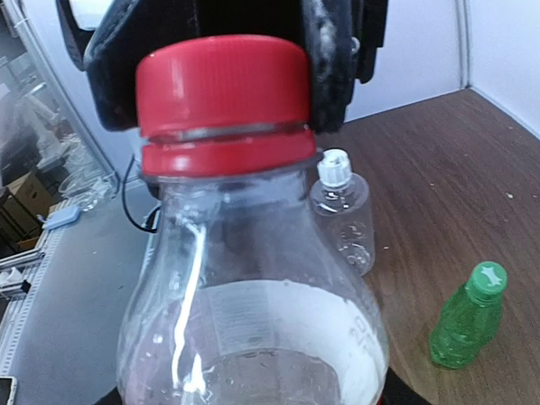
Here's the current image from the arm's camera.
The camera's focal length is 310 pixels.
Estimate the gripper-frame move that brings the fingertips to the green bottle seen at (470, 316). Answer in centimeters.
Right 17.2 centimeters, down 8.5 centimeters, forward 6.9 centimeters
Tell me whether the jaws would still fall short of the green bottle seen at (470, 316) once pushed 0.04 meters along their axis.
Yes
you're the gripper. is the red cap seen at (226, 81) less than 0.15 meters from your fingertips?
Yes
